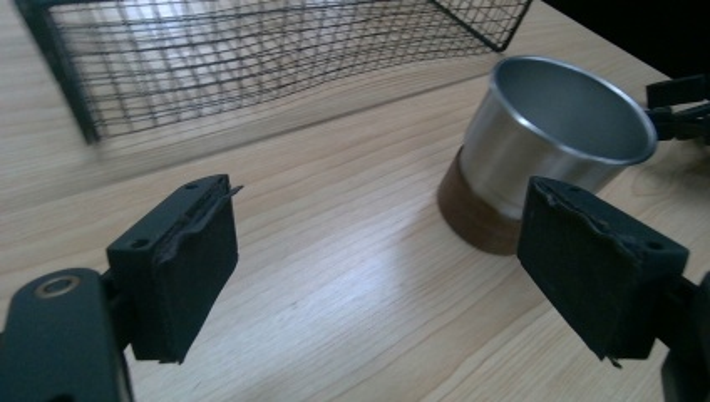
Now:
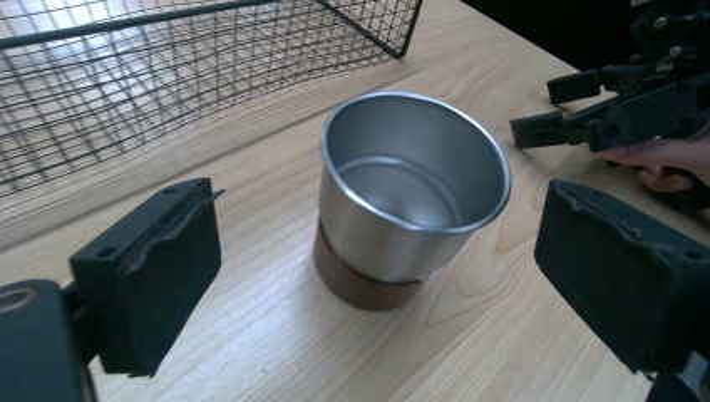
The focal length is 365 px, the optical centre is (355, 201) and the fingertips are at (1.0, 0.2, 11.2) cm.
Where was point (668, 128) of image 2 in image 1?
out of view
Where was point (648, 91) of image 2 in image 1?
out of view
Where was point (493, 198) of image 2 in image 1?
[634, 149]
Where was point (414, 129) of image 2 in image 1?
[549, 95]
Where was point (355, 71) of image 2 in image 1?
[456, 59]
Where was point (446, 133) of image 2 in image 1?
[581, 100]
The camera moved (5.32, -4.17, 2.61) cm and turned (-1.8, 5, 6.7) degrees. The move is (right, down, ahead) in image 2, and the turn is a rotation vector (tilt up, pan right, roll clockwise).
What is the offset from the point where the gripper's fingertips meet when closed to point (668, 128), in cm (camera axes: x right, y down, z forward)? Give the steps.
Match in image 1: out of view, so can't triangulate
Depth ≈ 23.0 cm
Right of the camera ≈ 20.0 cm
Down from the camera ≈ -4.7 cm
From the fingertips = (right, down, depth) − fingertips = (20.0, -4.7, 23.0) − (1.0, 0.2, 11.2) = (19.0, -4.9, 11.8) cm
Between the fingers? no
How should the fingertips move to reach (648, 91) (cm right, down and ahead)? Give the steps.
Match in image 1: out of view, so can't triangulate
Depth ≈ 23.3 cm
Right of the camera ≈ 19.0 cm
Down from the camera ≈ -7.1 cm
From the fingertips = (right, down, depth) − fingertips = (19.0, -7.1, 23.3) − (1.0, 0.2, 11.2) = (18.0, -7.3, 12.1) cm
Between the fingers? no
